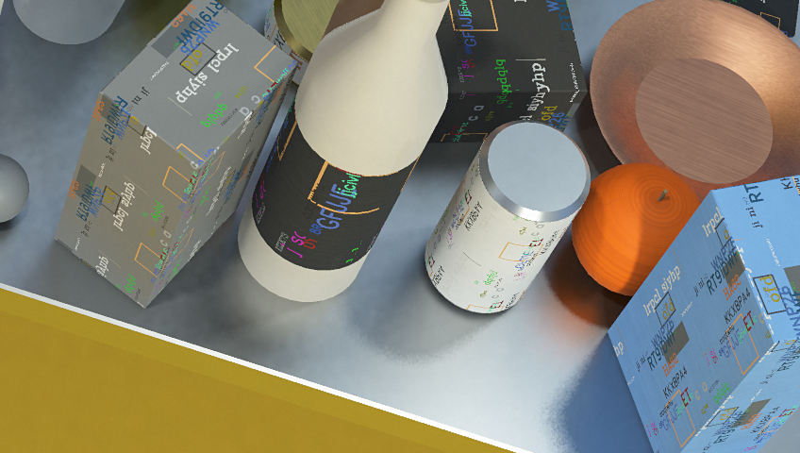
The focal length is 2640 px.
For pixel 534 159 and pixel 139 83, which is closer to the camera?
pixel 139 83

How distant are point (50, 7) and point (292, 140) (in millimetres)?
203

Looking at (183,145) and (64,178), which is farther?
(64,178)

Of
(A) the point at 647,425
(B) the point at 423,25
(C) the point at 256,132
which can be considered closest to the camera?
(B) the point at 423,25

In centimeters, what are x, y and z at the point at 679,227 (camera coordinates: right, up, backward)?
(16.4, -0.1, -155.2)

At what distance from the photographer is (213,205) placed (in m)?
1.485

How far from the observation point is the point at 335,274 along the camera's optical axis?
4.983 ft

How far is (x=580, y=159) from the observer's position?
1493 millimetres

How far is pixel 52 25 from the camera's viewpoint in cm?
156.5

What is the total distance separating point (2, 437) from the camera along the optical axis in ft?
8.058

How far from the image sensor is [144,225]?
4.753ft

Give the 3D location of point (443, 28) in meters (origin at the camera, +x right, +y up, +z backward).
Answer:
(0.026, 0.119, -1.590)

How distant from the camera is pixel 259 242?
1.515 m

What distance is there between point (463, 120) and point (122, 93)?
28.5cm

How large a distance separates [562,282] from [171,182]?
11.77 inches

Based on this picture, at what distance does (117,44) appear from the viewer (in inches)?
62.81

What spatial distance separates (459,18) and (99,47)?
0.218 m
